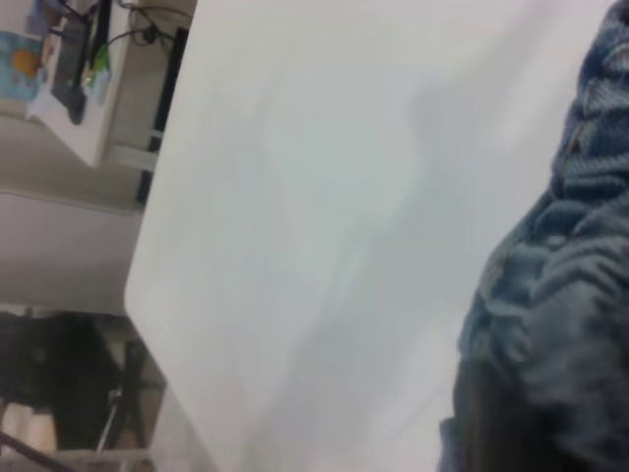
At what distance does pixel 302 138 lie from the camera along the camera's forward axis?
19.02 inches

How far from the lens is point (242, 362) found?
0.51m

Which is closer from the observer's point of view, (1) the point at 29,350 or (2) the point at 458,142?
(2) the point at 458,142

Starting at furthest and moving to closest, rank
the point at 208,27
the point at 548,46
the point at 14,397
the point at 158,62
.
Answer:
the point at 14,397 → the point at 158,62 → the point at 208,27 → the point at 548,46

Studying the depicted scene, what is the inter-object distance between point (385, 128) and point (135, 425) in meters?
2.18

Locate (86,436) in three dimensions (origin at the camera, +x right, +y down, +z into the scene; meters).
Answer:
(-0.832, 0.727, 2.257)

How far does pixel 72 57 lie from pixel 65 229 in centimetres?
111.8

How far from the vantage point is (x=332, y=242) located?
0.43 meters

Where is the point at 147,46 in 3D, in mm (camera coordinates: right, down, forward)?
(-402, -487, 1502)

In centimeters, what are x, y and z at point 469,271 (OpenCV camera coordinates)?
(8.5, 1.6, 31.8)

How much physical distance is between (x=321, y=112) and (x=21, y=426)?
2148mm

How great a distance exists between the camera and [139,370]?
2346mm

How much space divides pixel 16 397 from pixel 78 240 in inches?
33.74

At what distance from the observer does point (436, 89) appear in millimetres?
357

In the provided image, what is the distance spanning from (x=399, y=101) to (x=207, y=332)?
0.30 meters

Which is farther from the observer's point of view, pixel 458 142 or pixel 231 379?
pixel 231 379

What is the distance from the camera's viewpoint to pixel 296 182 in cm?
48.1

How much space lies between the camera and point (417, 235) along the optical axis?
35.5cm

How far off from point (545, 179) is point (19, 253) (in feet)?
9.26

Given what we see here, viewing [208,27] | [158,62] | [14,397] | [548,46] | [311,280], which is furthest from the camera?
[14,397]

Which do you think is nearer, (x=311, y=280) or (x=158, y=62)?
(x=311, y=280)

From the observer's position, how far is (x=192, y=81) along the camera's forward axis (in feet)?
2.26

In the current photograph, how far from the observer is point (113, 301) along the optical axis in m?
2.98
